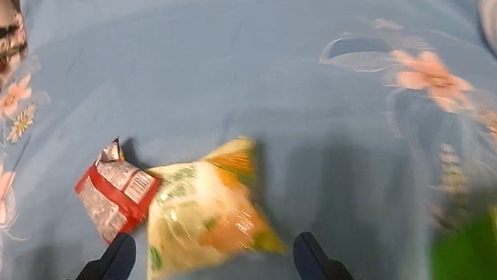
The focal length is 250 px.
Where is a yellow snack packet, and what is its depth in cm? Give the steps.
Position in the image: (209, 211)
Endpoints: (193, 161), (217, 264)
Size in pixels = sqrt((217 - 193)**2 + (264 - 161)**2) = 106 px
True size ~ 6.4 cm
Distance from the camera = focal length * true size / size in pixels = 250 * 6.4 / 106 = 15.1 cm
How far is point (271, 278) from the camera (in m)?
0.138
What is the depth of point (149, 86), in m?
0.245
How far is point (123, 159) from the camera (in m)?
0.185
